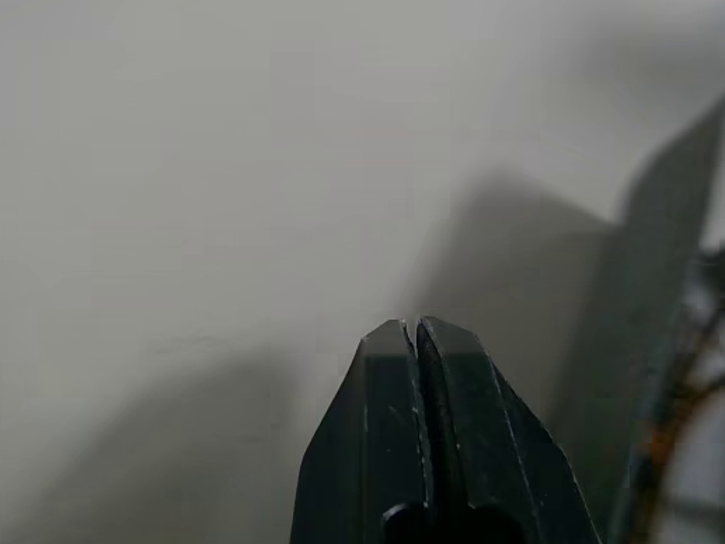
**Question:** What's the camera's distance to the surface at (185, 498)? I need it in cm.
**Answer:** In camera coordinates, the surface at (185, 498) has a depth of 9.8 centimeters.

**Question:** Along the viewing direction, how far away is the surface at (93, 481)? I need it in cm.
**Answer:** Looking through the camera, the surface at (93, 481) is about 9.7 centimeters away.

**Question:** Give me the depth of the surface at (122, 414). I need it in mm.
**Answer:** The surface at (122, 414) sits 104 millimeters from the camera.

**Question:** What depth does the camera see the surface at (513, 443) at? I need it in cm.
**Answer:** The camera sees the surface at (513, 443) at a depth of 6.4 centimeters.

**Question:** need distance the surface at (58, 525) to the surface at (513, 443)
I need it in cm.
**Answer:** As the crow flies, the surface at (58, 525) to the surface at (513, 443) is 8.0 centimeters.

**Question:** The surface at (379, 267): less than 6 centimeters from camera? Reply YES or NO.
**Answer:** NO

